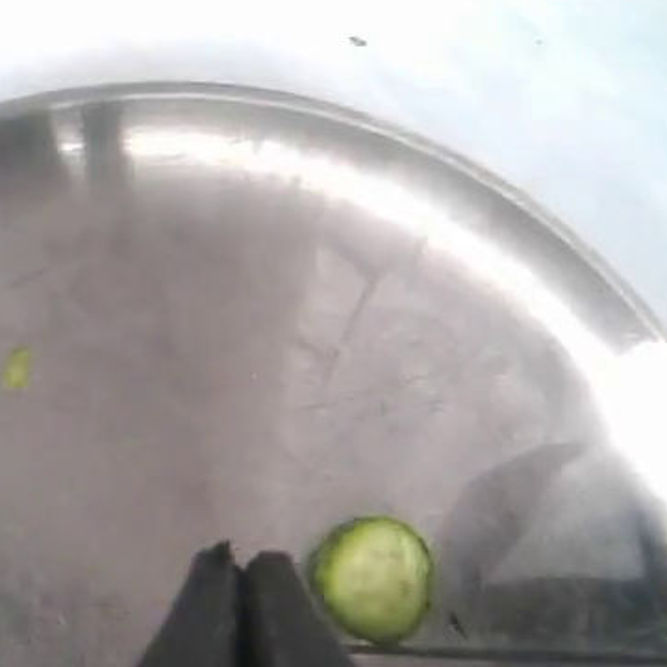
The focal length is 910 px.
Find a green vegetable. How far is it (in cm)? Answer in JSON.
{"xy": [373, 564], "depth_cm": 19.5}
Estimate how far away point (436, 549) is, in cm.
20.8
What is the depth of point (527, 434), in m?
0.22
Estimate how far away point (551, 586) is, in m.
0.21
